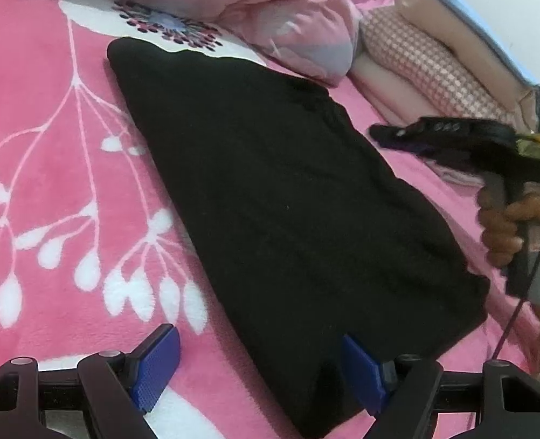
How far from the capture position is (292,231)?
220 mm

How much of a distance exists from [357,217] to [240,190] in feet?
0.287

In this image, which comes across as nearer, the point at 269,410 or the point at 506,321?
the point at 269,410

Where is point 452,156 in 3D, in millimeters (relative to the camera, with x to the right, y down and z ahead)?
(156, -55, 321)

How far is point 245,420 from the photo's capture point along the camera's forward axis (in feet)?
0.457

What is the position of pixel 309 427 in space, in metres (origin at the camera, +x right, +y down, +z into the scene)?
(0.015, 0.079, 0.141)

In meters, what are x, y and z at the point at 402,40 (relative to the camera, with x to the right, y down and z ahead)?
(0.197, -0.269, 0.545)

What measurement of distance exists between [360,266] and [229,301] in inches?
3.76

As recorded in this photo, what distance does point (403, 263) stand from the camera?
0.252 m

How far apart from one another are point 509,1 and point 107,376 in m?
1.821

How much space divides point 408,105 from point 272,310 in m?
0.485

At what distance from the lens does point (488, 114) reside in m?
0.459

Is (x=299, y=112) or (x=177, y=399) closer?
(x=177, y=399)

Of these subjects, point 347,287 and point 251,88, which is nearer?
point 347,287

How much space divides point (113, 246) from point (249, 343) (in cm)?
7.0

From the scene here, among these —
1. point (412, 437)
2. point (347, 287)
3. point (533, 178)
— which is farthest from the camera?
point (533, 178)

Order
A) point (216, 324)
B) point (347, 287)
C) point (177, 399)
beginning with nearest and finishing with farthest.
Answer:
point (177, 399)
point (216, 324)
point (347, 287)

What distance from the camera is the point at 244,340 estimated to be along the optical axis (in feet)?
0.518

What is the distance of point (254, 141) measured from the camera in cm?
26.6

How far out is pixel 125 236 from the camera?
0.564ft

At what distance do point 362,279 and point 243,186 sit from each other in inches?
3.30

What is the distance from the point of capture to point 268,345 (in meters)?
0.157

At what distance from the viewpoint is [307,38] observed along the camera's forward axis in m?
0.470
